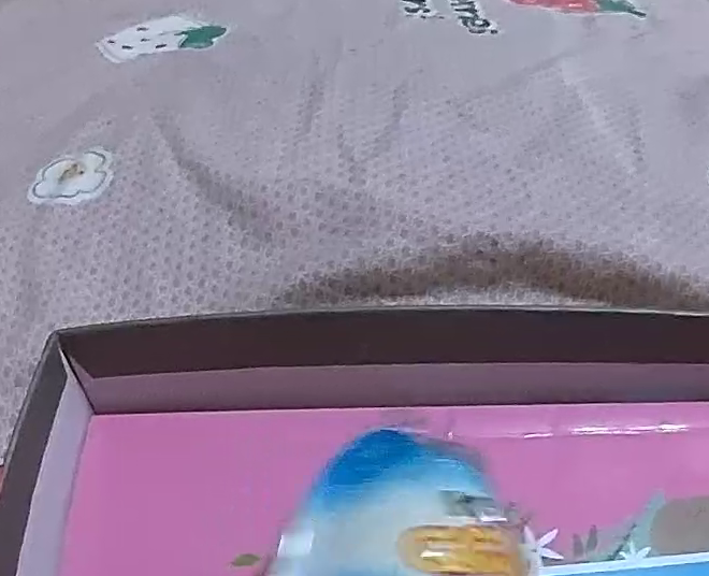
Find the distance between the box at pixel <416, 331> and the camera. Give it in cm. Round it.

Along the camera's viewing axis, the box at pixel <416, 331> is 16 cm out.

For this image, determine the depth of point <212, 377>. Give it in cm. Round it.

The distance from the camera to point <212, 377> is 17 cm.

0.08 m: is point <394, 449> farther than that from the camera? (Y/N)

Y

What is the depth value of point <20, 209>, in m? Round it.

Point <20, 209> is at a depth of 0.24 m.

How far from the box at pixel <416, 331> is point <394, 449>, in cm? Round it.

The distance of point <394, 449> from the box at pixel <416, 331> is about 5 cm.

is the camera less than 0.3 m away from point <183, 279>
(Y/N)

Y

